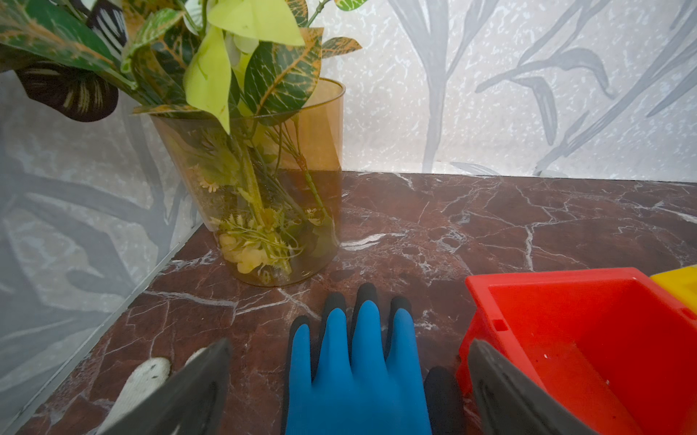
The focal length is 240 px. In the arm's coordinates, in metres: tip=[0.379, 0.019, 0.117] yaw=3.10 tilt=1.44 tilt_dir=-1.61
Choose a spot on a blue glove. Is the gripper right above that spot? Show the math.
Blue glove: at (358, 377)
Where the gripper would land: below the image
Offset right in the image ≈ 0.006 m
Offset up in the image ≈ 0.031 m
Image right, in the arm's axes = (cos(yaw), sin(yaw)) = (cos(3.10), sin(3.10)) = (-0.999, 0.042)
Image up, in the arm's axes = (-sin(yaw), cos(yaw)) = (-0.042, -0.999)
Move = offset right · image right + offset up · image up = 0.006 · (-0.999, 0.042) + 0.031 · (-0.042, -0.999) = (-0.007, -0.031) m
Target = tip + move = (0.379, 0.019) + (-0.007, -0.031) = (0.372, -0.012) m
Length of the move = √((-0.007)² + (-0.031)²) = 0.032 m
Lined up (within 0.02 m)? 0.032 ≥ 0.02, so no
